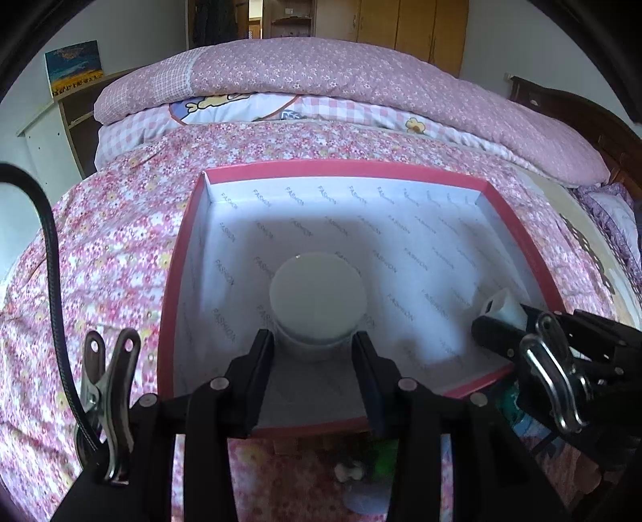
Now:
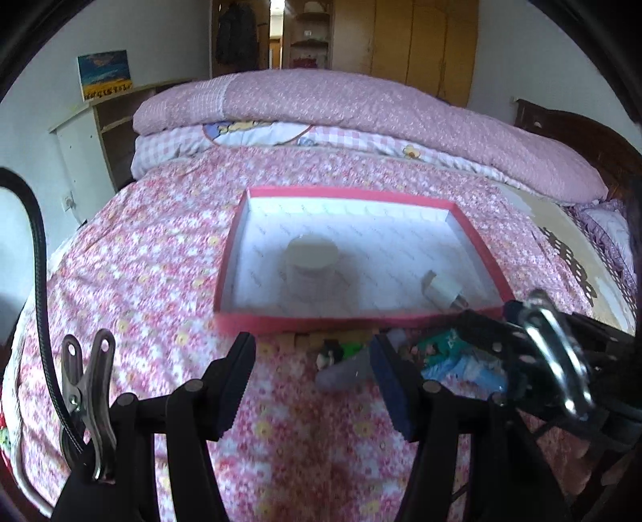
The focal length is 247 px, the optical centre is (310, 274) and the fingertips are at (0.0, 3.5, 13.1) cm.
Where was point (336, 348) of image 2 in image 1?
[365, 457]
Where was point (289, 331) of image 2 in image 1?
[288, 435]
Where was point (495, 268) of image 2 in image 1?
[545, 274]
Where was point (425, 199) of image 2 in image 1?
[452, 176]
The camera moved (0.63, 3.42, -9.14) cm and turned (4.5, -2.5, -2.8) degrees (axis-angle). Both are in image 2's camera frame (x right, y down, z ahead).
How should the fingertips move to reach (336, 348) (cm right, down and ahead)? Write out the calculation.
In image 1: (365, 457)
Lens distortion: too large to triangulate
Depth by eye ≈ 16.0 cm
Right of the camera ≈ 1.7 cm
Down from the camera ≈ 5.0 cm
From the fingertips = (right, down, depth) - fingertips = (1.7, 5.0, 16.0) - (0.0, 3.5, 13.1) = (1.7, 1.5, 2.9) cm
Would closing now pinch that exact spot? no
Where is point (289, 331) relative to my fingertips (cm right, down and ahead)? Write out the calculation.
In image 1: (288, 435)
Lens distortion: too large to triangulate
Depth by eye ≈ 17.7 cm
Right of the camera = (x - centre x) · depth / focal length = (289 - 310) · 17.7 / 247 = -1.5 cm
Down from the camera = (y - centre y) · depth / focal length = (331 - 274) · 17.7 / 247 = 4.1 cm
From the fingertips = (right, down, depth) - fingertips = (-1.5, 4.1, 17.7) - (0.0, 3.5, 13.1) = (-1.5, 0.6, 4.6) cm
Would closing now pinch that exact spot? no
